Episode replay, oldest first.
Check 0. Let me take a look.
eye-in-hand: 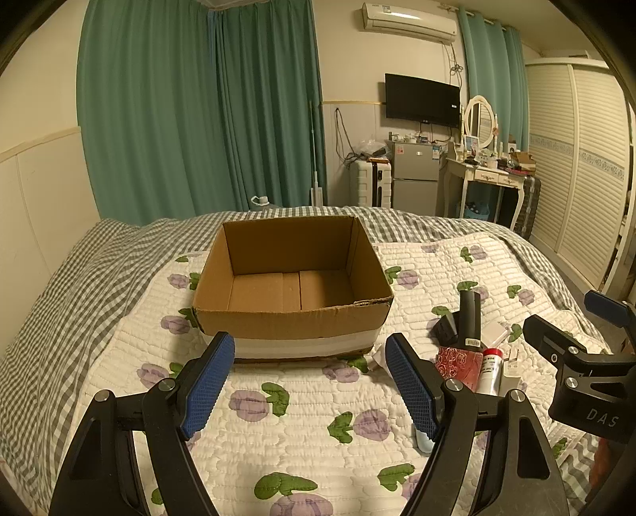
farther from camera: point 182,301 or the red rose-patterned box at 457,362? point 182,301
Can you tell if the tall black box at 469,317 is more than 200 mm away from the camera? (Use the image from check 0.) yes
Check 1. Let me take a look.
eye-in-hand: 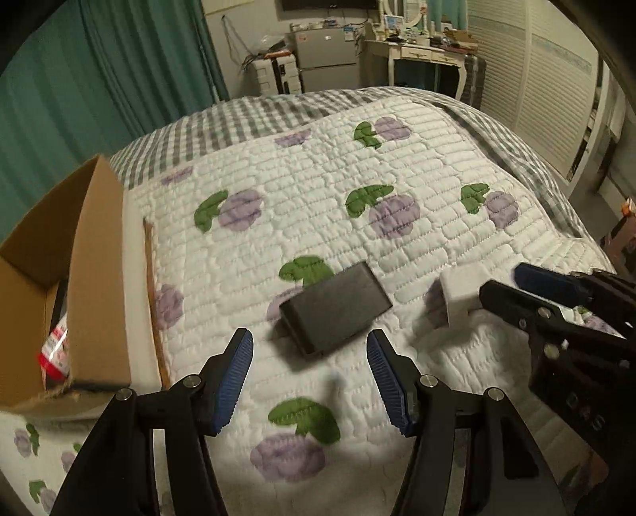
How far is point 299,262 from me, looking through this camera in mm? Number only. 194
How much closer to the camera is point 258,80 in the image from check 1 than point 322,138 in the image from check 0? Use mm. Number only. 795
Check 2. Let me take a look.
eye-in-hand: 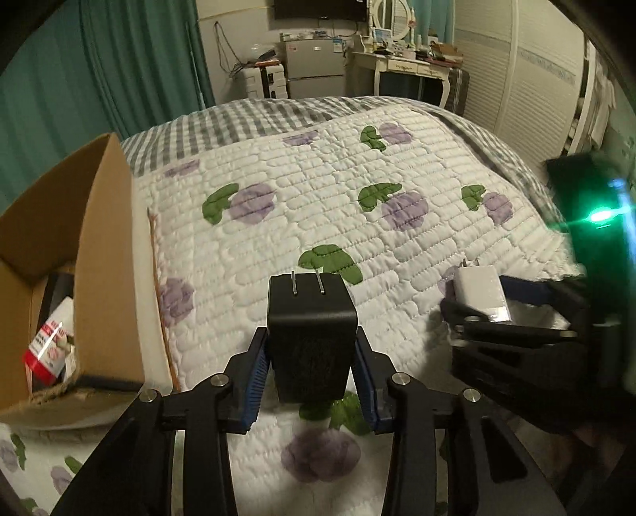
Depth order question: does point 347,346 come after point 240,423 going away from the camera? yes
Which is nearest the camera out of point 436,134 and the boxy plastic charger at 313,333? boxy plastic charger at 313,333
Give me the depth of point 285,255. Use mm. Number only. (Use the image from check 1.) 198
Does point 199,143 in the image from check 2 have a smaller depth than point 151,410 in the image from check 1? no
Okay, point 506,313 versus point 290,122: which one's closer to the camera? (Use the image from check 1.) point 506,313
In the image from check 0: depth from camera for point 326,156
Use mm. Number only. 2028
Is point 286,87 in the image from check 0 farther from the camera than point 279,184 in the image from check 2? yes
